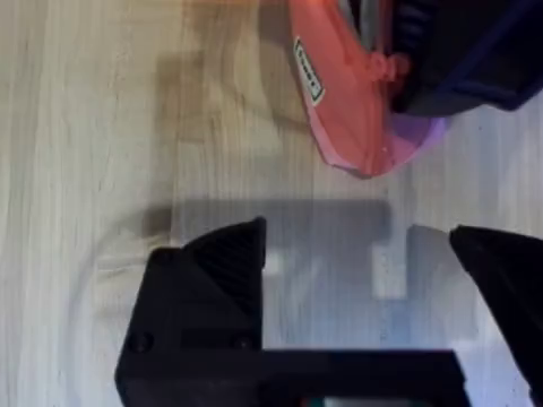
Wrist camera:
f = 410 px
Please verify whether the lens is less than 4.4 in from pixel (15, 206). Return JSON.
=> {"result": false}
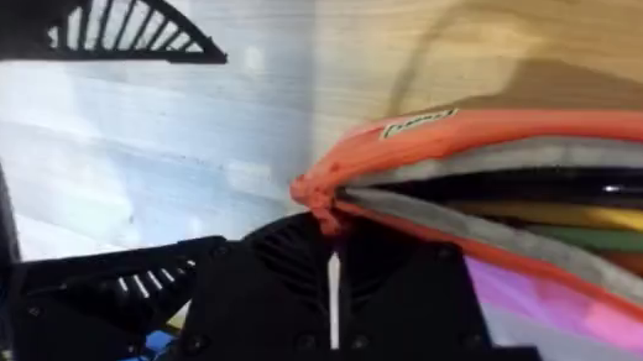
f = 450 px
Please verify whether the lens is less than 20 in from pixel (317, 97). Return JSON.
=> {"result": true}
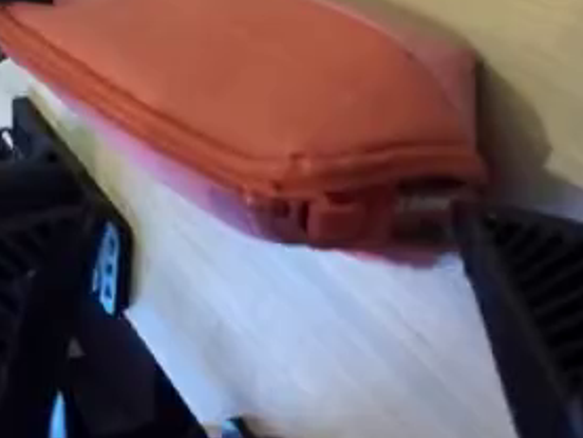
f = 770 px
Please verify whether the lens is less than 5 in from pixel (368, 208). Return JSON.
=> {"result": false}
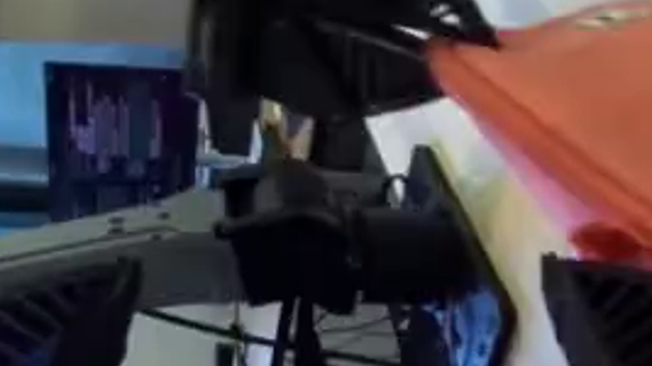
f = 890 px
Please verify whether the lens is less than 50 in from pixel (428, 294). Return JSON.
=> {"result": true}
